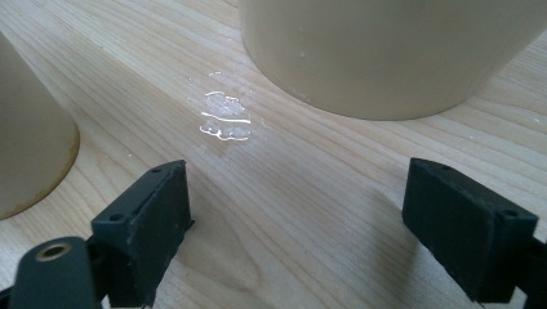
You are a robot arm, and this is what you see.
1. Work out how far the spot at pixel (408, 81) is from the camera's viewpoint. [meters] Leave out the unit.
0.101
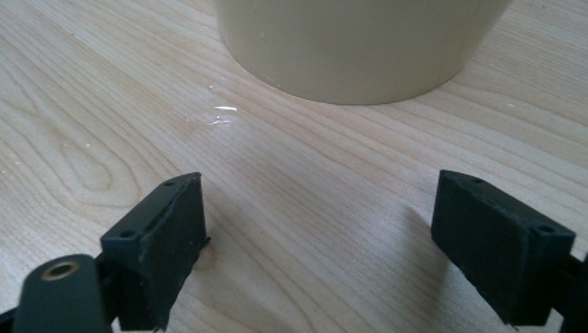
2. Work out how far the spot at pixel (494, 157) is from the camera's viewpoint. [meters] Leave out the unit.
0.117
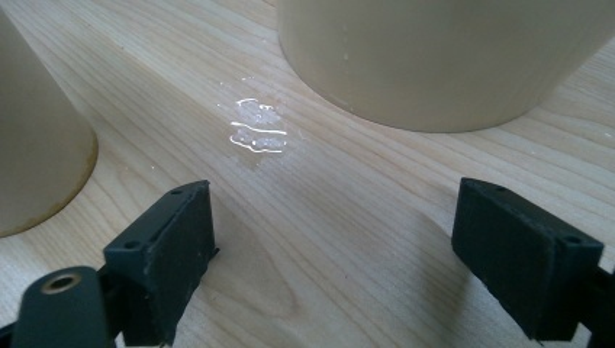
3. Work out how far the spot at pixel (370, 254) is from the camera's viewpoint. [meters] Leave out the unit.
0.100
